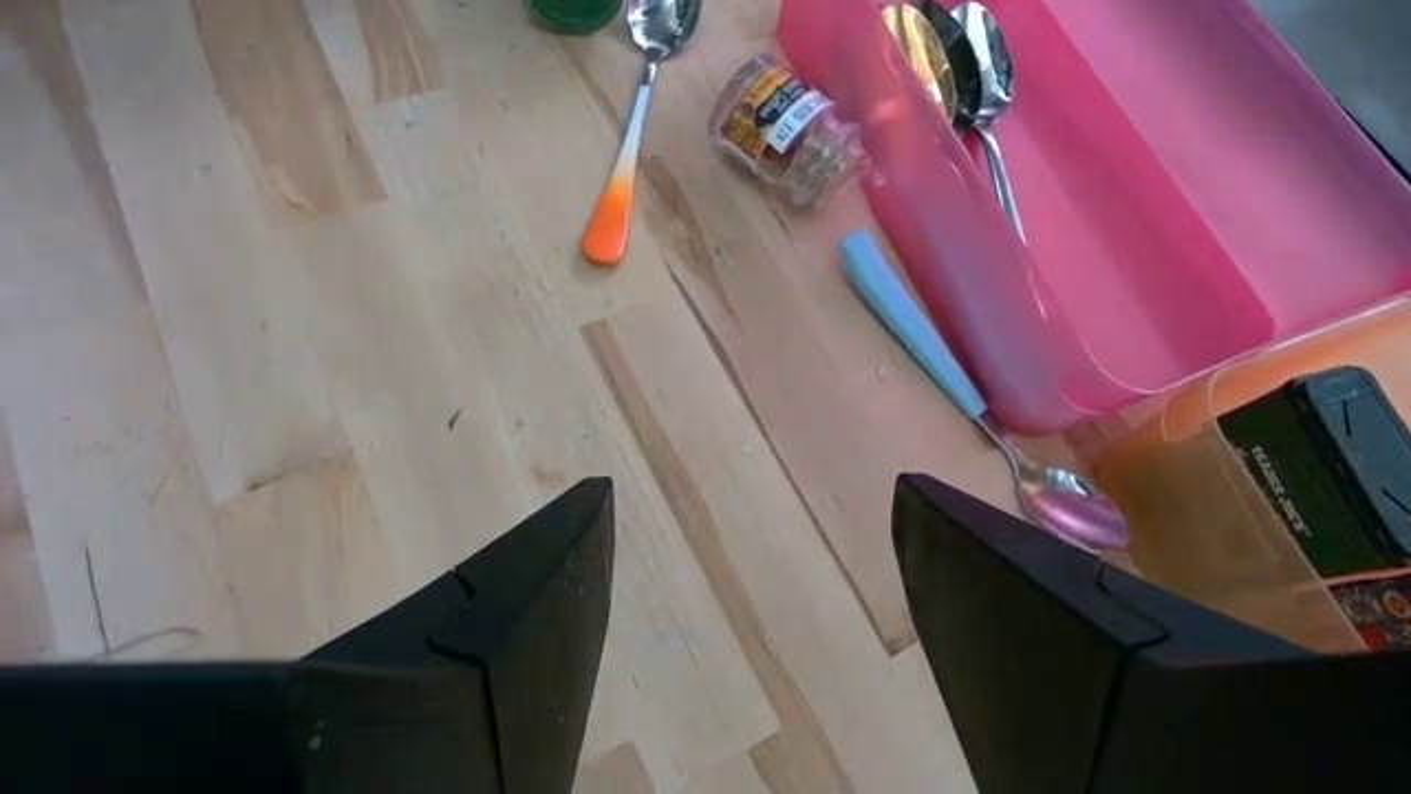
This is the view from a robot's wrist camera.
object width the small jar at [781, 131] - 1.6 in.
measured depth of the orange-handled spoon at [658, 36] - 12.9 in.
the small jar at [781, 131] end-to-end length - 2.4 in.
